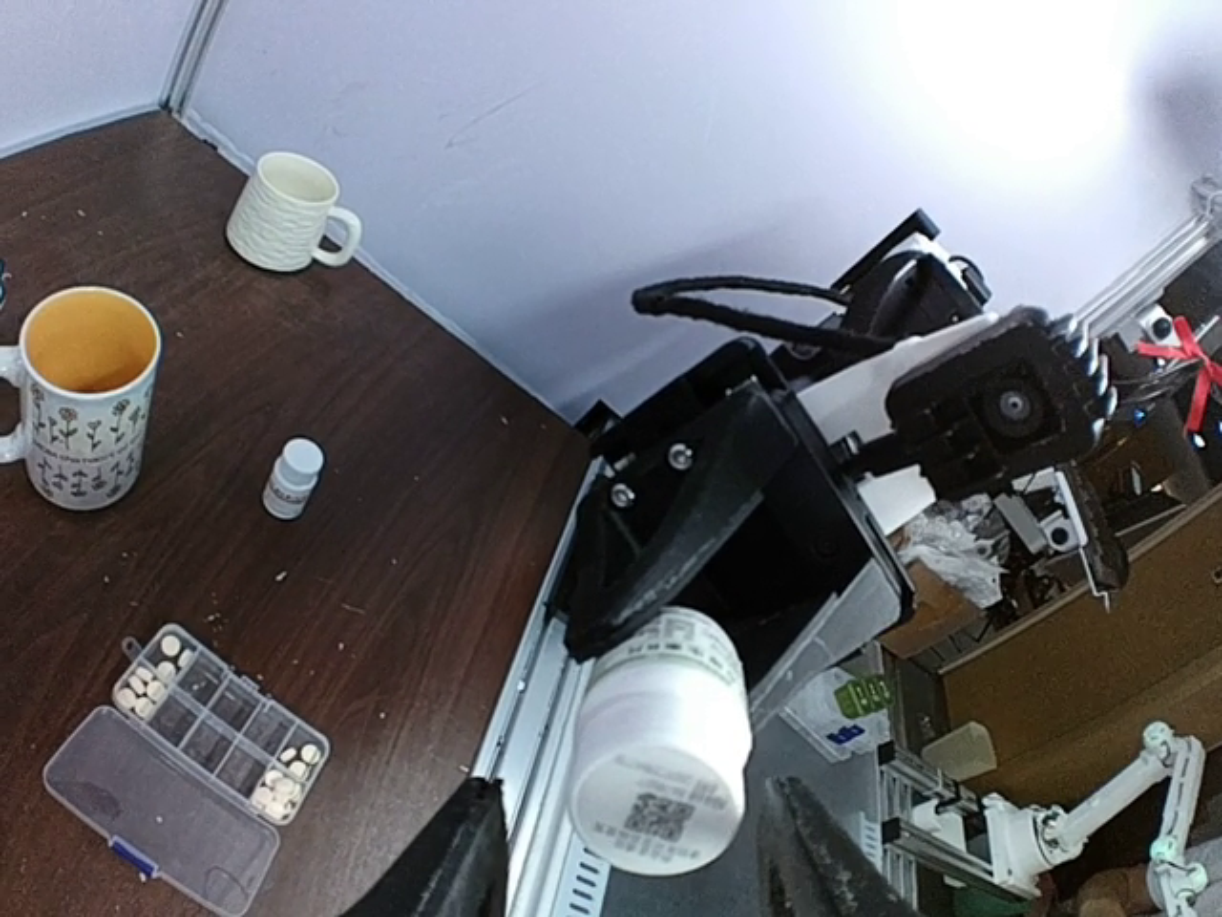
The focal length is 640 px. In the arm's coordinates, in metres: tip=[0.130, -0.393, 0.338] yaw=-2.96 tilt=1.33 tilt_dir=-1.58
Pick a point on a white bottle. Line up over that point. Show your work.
White bottle: pixel (294, 472)
Spot straight below the gripper: (635, 810)
Error right in the picture ≈ -0.086 m
Error up in the picture ≈ 0.260 m
Picture right, in the arm's axes = (cos(yaw), sin(yaw)) = (cos(-2.96), sin(-2.96)) = (-0.984, -0.181)
Picture up, in the arm's axes = (-sin(yaw), cos(yaw)) = (0.181, -0.984)
Move = error right * picture right + error up * picture up = -0.086 * (-0.984, -0.181) + 0.260 * (0.181, -0.984) = (0.132, -0.240) m
New position = tip + move = (0.130, -0.393) + (0.132, -0.240) = (0.262, -0.633) m
Distance to move = sqrt(0.132^2 + (-0.240)^2) = 0.274 m
Lined up to begin with (within 0.02 m)? 0.274 >= 0.02, so no
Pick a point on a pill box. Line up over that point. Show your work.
Pill box: pixel (163, 782)
Spot straight below the gripper: (635, 810)
Error right in the picture ≈ -0.086 m
Error up in the picture ≈ 0.050 m
Picture right, in the arm's axes = (cos(yaw), sin(yaw)) = (cos(-2.96), sin(-2.96)) = (-0.984, -0.181)
Picture up, in the arm's axes = (-sin(yaw), cos(yaw)) = (0.181, -0.984)
Move = error right * picture right + error up * picture up = -0.086 * (-0.984, -0.181) + 0.050 * (0.181, -0.984) = (0.094, -0.034) m
New position = tip + move = (0.130, -0.393) + (0.094, -0.034) = (0.224, -0.427) m
Distance to move = sqrt(0.094^2 + (-0.034)^2) = 0.100 m
Lined up to begin with (within 0.02 m)? 0.100 >= 0.02, so no
